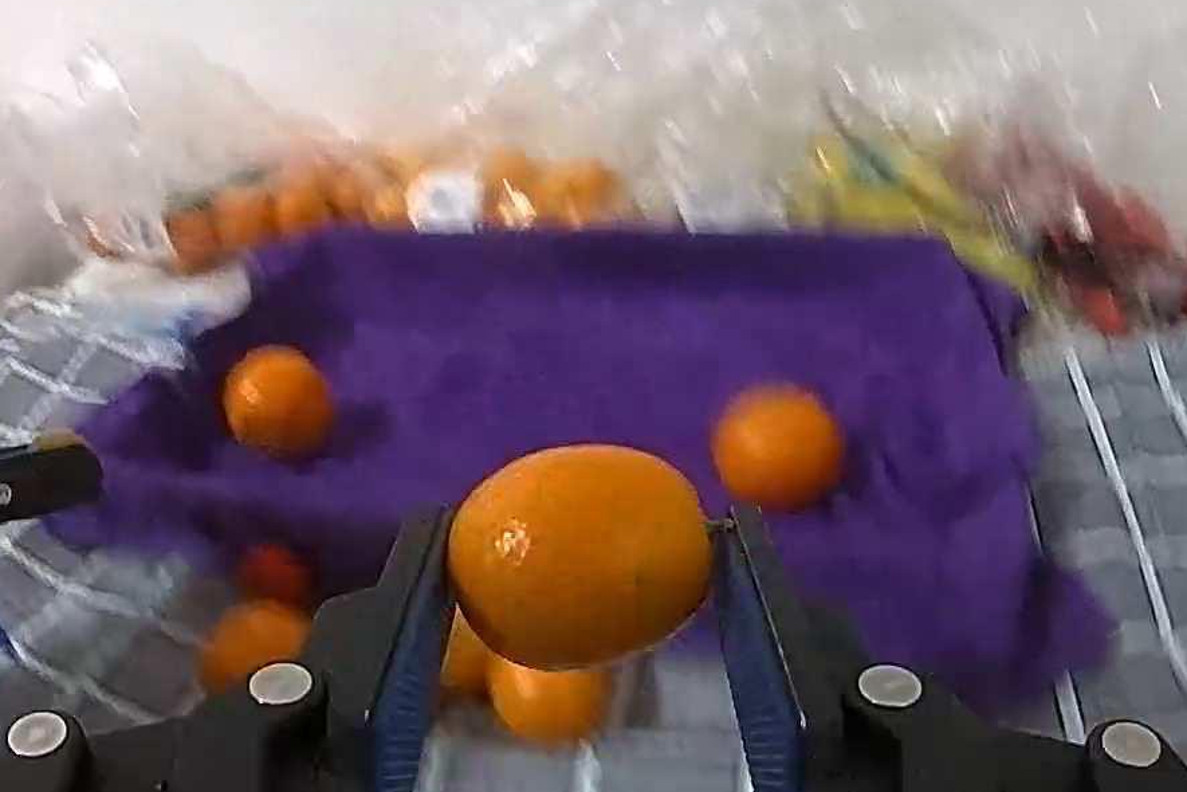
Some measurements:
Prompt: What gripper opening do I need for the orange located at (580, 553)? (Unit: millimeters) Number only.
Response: 35

